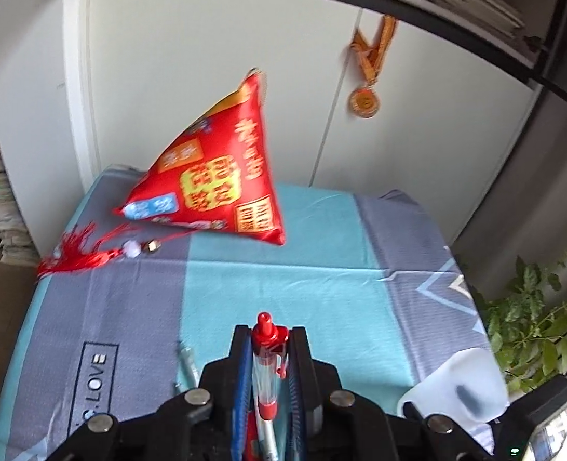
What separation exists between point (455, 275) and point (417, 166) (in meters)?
0.389

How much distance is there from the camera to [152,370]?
0.258m

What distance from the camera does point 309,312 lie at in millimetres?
345

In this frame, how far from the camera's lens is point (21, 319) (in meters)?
0.710

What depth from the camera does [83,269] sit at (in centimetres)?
31.6

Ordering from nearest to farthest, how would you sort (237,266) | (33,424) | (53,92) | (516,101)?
(33,424), (237,266), (53,92), (516,101)

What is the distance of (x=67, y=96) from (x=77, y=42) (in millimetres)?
112

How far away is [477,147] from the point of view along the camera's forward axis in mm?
704

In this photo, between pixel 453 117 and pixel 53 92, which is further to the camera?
pixel 453 117

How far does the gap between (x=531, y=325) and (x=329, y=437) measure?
2.173 feet

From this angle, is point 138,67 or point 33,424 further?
point 138,67

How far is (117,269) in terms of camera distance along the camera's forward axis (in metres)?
0.328

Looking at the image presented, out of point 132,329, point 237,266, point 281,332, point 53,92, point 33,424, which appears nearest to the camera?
point 281,332

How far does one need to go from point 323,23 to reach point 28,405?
701mm

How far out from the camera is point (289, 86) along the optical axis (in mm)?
587

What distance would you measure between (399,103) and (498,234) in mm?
525

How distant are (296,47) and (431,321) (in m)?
0.517

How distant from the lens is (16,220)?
2.403ft

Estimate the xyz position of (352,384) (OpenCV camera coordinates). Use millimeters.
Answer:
(71, 154, 289)

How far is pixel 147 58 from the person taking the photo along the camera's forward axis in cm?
50.9

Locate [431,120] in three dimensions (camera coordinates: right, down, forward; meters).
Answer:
(0.342, -0.259, 0.654)

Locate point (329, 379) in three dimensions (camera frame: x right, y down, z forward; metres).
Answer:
(0.014, 0.044, 0.086)
